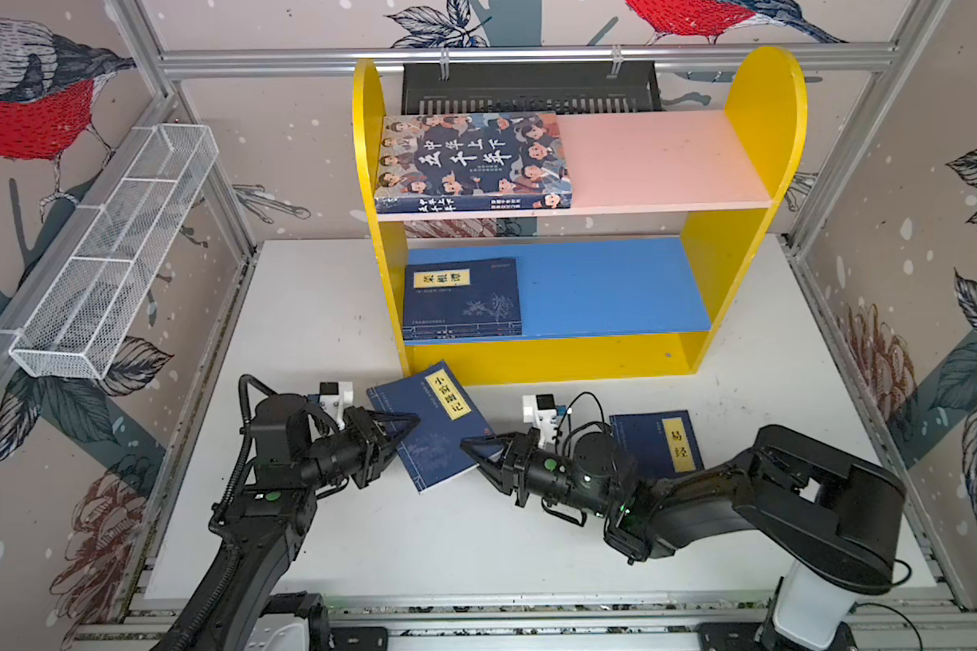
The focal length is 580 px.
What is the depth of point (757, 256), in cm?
79.0
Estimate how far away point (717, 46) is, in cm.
95.2
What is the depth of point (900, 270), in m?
0.935
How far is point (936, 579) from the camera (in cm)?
81.7
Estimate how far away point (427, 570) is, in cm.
82.5
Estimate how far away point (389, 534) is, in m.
0.878
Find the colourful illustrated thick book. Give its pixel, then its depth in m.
(431, 162), 0.723 m
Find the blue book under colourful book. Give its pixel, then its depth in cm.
(453, 300), 92.8 cm
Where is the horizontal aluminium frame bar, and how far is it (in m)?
(815, 54), 0.937 m
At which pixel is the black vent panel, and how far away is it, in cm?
(468, 88), 95.5 cm
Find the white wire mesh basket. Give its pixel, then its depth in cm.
(72, 328), 70.6 cm
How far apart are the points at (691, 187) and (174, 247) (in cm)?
70.0
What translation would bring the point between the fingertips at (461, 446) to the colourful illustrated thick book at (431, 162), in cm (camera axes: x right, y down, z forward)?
-3.5, -37.0, -5.8
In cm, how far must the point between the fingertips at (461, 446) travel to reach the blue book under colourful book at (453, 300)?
24.6
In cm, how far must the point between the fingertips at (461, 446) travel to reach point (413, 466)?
7.0
